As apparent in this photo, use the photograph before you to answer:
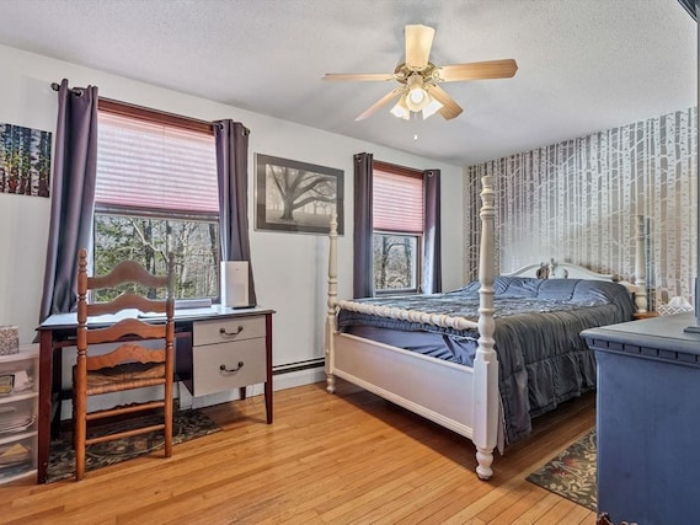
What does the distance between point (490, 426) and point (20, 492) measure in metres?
2.36

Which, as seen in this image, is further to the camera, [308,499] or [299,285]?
[299,285]

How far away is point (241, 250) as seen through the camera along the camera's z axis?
3.04 meters

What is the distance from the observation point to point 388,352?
2.63m

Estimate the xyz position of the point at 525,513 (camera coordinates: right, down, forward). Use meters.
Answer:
(0.80, 1.14, 1.65)

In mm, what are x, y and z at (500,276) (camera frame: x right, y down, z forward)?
(1792, 162, 4328)

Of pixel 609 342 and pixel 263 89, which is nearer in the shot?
pixel 609 342

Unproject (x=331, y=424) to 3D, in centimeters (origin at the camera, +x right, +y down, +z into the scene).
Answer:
(-12, 113, 258)

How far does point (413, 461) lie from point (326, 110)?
2726mm

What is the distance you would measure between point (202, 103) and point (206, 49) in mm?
769

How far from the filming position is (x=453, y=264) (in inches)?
191

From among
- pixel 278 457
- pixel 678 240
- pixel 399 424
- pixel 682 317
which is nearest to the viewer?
pixel 682 317

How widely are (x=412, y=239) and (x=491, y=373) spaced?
2.77 metres

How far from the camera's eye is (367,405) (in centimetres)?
295

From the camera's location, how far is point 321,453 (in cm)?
220

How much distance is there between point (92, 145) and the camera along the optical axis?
99.7 inches

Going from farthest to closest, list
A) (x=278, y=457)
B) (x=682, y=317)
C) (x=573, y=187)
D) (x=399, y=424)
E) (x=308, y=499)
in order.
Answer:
(x=573, y=187) > (x=399, y=424) > (x=278, y=457) > (x=308, y=499) > (x=682, y=317)

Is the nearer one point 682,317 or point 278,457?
point 682,317

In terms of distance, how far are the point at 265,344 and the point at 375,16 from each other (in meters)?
2.14

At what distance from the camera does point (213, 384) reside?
2.42 m

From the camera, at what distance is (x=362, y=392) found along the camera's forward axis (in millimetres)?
3244

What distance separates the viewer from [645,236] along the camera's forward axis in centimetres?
330

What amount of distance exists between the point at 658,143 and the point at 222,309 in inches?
158
